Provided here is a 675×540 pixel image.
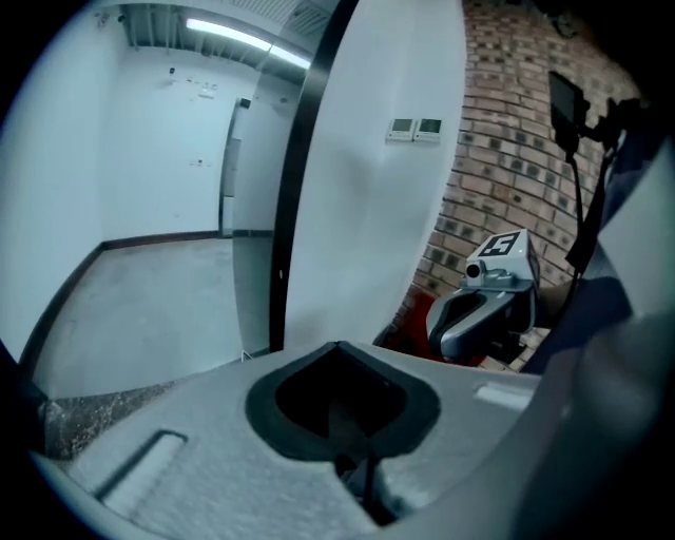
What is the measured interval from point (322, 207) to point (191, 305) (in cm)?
156.0

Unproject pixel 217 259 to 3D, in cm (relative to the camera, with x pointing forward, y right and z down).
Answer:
(190.6, -166.2, -7.5)

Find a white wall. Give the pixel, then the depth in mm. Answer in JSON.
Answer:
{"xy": [370, 223], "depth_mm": 533}

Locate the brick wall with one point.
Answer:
[507, 148]

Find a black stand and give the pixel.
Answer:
(575, 115)

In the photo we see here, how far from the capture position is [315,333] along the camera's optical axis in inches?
24.39

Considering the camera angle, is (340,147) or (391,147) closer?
(340,147)

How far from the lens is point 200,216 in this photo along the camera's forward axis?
2.17 metres

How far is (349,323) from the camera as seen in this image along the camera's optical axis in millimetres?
689

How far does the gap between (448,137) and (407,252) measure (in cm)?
47.5

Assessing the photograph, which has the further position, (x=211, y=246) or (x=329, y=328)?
(x=211, y=246)

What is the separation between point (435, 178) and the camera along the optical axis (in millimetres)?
475

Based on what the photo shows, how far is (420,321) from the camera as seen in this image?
0.64m

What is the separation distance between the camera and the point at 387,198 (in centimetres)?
49.9

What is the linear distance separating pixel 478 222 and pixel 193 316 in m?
1.90

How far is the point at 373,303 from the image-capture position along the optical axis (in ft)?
2.13

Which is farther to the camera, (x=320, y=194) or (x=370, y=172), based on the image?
(x=370, y=172)

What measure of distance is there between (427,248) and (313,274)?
1.522 ft

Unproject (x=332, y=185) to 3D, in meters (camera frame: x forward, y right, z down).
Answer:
(0.392, -0.013, -0.211)

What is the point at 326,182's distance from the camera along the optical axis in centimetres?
37.7
